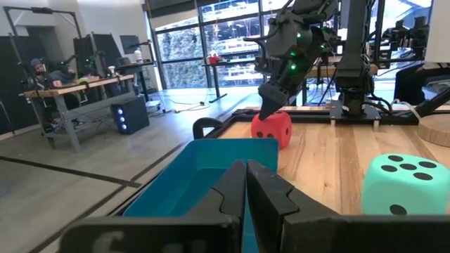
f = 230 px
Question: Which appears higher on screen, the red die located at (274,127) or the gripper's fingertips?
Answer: the red die located at (274,127)

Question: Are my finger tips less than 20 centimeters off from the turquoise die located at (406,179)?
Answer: no

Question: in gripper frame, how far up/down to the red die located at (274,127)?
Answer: 4.9 inches down

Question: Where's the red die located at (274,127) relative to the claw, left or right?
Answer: right

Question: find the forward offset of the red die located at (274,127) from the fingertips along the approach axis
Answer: 16.1 inches

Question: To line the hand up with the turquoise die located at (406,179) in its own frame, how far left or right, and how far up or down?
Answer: 7.8 inches right; 3.5 inches down

